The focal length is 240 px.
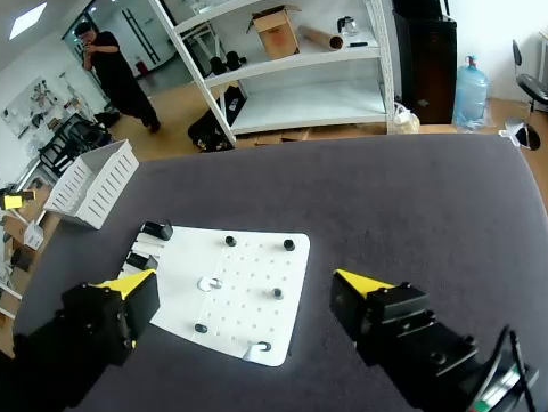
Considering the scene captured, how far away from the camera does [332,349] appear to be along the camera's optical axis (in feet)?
0.686

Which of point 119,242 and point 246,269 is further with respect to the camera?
point 119,242

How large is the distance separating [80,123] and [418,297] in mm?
3256

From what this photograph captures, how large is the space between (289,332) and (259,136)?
160.3cm

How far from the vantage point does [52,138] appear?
232.4cm

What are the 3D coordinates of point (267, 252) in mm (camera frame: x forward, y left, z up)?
(294, 8, -58)

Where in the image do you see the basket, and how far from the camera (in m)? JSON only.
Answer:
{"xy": [96, 182], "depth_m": 0.434}

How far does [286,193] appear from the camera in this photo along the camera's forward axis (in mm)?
352

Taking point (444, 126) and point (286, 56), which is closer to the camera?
point (286, 56)

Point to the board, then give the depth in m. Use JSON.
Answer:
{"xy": [247, 314], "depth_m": 0.252}

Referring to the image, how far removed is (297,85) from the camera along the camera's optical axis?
1750mm

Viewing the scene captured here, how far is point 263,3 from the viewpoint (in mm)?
1199

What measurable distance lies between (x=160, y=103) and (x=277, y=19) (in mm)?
2957

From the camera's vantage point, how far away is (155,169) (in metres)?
0.519

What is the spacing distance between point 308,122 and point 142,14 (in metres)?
3.336

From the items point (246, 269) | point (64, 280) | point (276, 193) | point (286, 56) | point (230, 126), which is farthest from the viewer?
point (230, 126)

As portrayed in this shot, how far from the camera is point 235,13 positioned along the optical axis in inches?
50.50

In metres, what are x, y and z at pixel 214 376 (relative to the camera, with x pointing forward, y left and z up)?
(0.219, 0.062, -0.196)

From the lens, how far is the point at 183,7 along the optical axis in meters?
2.242
